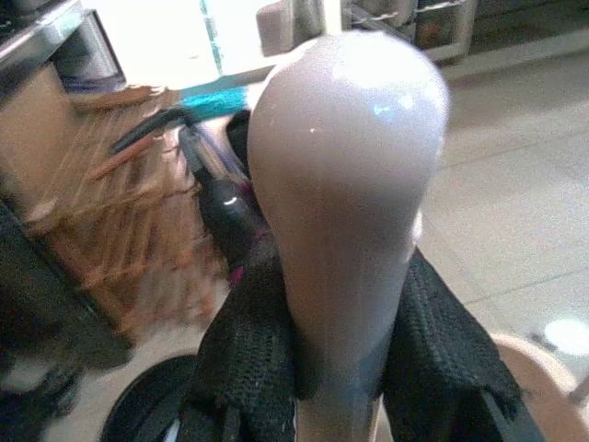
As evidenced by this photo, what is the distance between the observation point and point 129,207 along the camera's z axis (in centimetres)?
75.1

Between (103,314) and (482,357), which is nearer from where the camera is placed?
(482,357)

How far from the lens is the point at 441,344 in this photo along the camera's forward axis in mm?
57

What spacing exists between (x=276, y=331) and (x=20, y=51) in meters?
1.033

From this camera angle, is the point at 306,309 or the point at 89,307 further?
the point at 89,307

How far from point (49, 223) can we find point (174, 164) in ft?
0.891

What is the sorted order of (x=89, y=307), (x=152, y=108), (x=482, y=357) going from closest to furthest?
1. (x=482, y=357)
2. (x=89, y=307)
3. (x=152, y=108)

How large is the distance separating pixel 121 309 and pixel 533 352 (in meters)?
0.846

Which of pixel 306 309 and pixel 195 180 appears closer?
pixel 306 309

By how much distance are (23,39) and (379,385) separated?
3.545ft

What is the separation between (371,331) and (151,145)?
0.869 m

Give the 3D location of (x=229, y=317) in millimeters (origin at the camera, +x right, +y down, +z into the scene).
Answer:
(-11, 16, 63)

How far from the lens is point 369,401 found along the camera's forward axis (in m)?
0.074

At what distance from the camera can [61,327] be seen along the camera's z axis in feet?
2.750

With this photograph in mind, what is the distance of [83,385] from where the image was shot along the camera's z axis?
921 millimetres

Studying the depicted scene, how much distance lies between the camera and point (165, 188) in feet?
2.442

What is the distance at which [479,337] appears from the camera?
0.060 metres

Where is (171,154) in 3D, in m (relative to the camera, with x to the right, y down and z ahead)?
(-0.282, -0.148, 0.838)

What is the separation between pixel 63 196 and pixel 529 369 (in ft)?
2.722

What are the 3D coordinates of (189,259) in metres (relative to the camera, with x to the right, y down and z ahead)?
(-0.238, 0.083, 0.823)

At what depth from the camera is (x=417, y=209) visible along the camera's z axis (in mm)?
56

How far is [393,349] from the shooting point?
0.066m

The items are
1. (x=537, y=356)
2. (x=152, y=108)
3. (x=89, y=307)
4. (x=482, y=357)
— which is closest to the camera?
(x=482, y=357)
